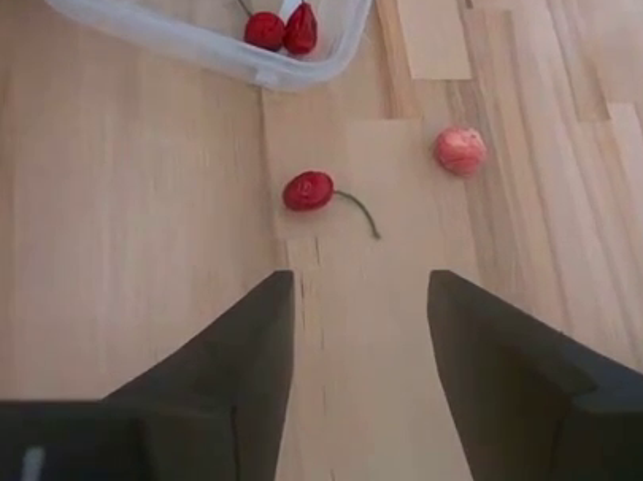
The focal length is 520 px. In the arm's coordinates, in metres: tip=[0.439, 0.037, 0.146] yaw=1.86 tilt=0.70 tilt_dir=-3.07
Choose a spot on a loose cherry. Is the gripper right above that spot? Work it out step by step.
Loose cherry: at (310, 191)
Where the gripper would land: (285, 333)
Gap right in the image ≈ 0.009 m
Gap up in the image ≈ 0.068 m
Image right, in the arm's axes = (cos(yaw), sin(yaw)) = (cos(1.86), sin(1.86)) = (-0.285, 0.958)
Image up, in the arm's axes = (-sin(yaw), cos(yaw)) = (-0.958, -0.285)
Move = gap right × image right + gap up × image up = 0.009 × (-0.285, 0.958) + 0.068 × (-0.958, -0.285) = (-0.068, -0.011) m
New position = tip + move = (0.439, 0.037) + (-0.068, -0.011) = (0.371, 0.026) m
Length of the move = √((-0.068)² + (-0.011)²) = 0.069 m
Lined up (within 0.02 m)? 0.069 ≥ 0.02, so no
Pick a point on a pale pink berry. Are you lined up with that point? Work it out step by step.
Pale pink berry: at (459, 153)
Where the gripper would land: (285, 333)
Gap right in the image ≈ 0.095 m
Gap up in the image ≈ 0.099 m
Image right, in the arm's axes = (cos(yaw), sin(yaw)) = (cos(1.86), sin(1.86)) = (-0.285, 0.958)
Image up, in the arm's axes = (-sin(yaw), cos(yaw)) = (-0.958, -0.285)
Move = gap right × image right + gap up × image up = 0.095 × (-0.285, 0.958) + 0.099 × (-0.958, -0.285) = (-0.122, 0.063) m
New position = tip + move = (0.439, 0.037) + (-0.122, 0.063) = (0.317, 0.100) m
Length of the move = √((-0.122)² + 0.063²) = 0.137 m
Lined up (within 0.02 m)? 0.137 ≥ 0.02, so no
